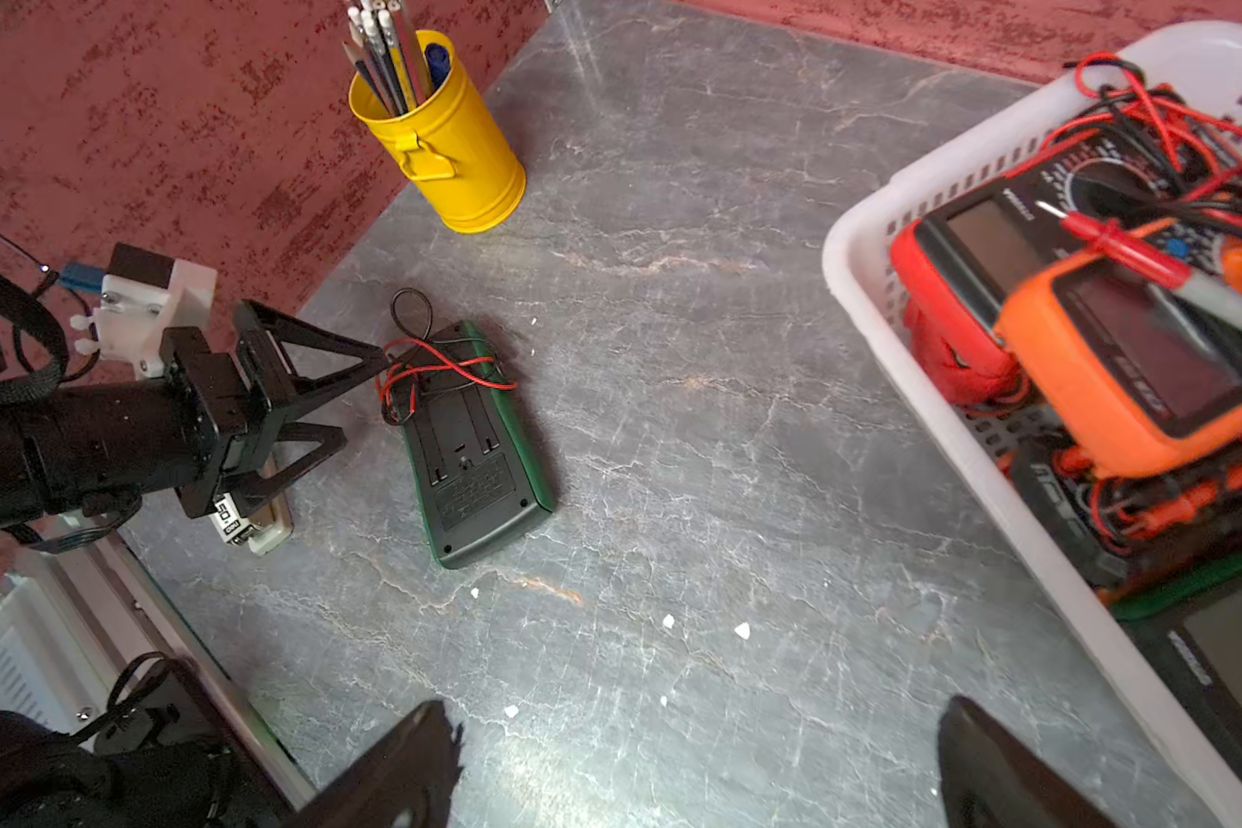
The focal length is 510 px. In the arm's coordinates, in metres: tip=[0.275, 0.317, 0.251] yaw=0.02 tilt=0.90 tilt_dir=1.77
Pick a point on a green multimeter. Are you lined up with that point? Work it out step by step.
Green multimeter: at (482, 484)
Spot straight below the gripper: (772, 700)
Gap right in the image ≈ -0.192 m
Gap up in the image ≈ 0.127 m
Image right, in the arm's axes = (cos(yaw), sin(yaw)) = (cos(0.02), sin(0.02)) = (1.000, 0.020)
Image up, in the arm's axes = (-sin(yaw), cos(yaw)) = (-0.020, 1.000)
Move = gap right · image right + gap up · image up = -0.192 · (1.000, 0.020) + 0.127 · (-0.020, 1.000) = (-0.195, 0.123) m
Goal = tip + move = (0.275, 0.317) + (-0.195, 0.123) = (0.080, 0.440) m
Distance to move = √((-0.195)² + 0.123²) = 0.231 m
Lined up (within 0.02 m)? 0.231 ≥ 0.02, so no
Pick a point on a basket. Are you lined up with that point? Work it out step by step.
Basket: at (1231, 67)
Spot straight below the gripper: (772, 700)
Gap right in the image ≈ 0.273 m
Gap up in the image ≈ 0.298 m
Image right, in the arm's axes = (cos(yaw), sin(yaw)) = (cos(0.02), sin(0.02)) = (1.000, 0.020)
Image up, in the arm's axes = (-sin(yaw), cos(yaw)) = (-0.020, 1.000)
Move = gap right · image right + gap up · image up = 0.273 · (1.000, 0.020) + 0.298 · (-0.020, 1.000) = (0.267, 0.303) m
Goal = tip + move = (0.275, 0.317) + (0.267, 0.303) = (0.542, 0.620) m
Distance to move = √(0.267² + 0.303²) = 0.404 m
Lined up (within 0.02 m)? 0.404 ≥ 0.02, so no
